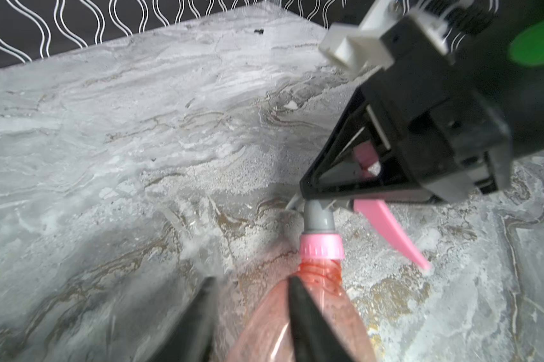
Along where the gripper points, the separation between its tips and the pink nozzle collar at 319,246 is five centimetres.
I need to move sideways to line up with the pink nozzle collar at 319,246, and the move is five centimetres right.
